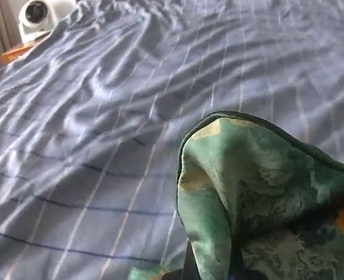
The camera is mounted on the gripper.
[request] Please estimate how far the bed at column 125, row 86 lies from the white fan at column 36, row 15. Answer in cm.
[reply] 162.1 centimeters.
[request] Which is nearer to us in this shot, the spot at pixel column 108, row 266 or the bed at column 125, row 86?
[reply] The spot at pixel column 108, row 266.
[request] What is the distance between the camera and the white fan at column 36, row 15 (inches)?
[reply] 63.9 inches.
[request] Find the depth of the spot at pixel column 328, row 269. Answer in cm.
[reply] 12.1 centimeters.
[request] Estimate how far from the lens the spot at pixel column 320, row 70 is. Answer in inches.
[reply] 20.8 inches.
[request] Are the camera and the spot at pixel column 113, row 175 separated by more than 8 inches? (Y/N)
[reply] Y.
